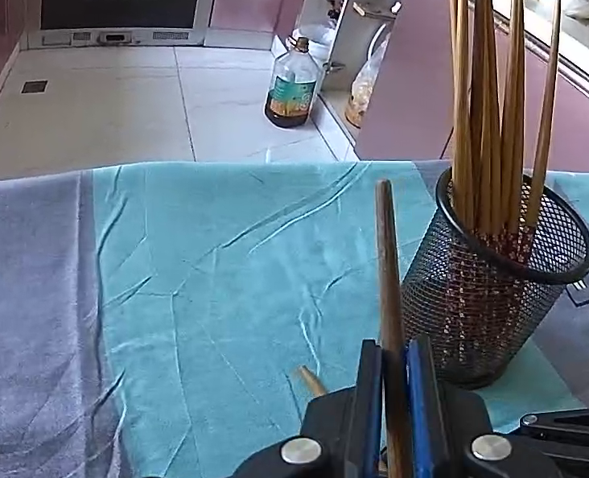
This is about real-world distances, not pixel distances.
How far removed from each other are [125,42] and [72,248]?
224.1 centimetres

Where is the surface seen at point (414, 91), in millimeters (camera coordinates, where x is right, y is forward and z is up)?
(322, 1290, 407)

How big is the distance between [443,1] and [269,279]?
109.2 centimetres

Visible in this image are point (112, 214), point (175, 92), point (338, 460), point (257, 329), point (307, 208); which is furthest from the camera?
point (175, 92)

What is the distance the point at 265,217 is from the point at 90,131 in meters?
1.53

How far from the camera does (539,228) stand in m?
0.26

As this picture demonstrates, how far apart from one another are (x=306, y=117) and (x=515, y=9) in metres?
1.72

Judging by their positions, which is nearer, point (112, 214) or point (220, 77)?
point (112, 214)

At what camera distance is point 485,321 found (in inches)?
9.31

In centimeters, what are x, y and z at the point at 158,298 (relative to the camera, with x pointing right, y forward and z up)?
(-7.9, 27.7, -3.4)

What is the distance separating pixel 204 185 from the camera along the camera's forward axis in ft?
1.14

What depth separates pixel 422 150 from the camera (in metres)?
1.27

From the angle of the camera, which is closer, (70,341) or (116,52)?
(70,341)

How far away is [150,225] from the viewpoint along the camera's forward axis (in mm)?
312

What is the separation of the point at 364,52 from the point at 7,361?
1749 mm

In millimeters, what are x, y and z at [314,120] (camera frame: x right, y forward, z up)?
(72, 1946, 473)

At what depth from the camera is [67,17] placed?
6.552 feet

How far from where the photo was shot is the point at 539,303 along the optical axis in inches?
8.94

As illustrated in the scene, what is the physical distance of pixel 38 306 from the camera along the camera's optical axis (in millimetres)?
252

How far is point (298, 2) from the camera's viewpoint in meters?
2.15

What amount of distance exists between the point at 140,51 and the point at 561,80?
1.96m

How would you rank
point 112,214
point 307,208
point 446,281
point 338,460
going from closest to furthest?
point 338,460, point 446,281, point 112,214, point 307,208

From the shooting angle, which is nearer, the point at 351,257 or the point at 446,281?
the point at 446,281
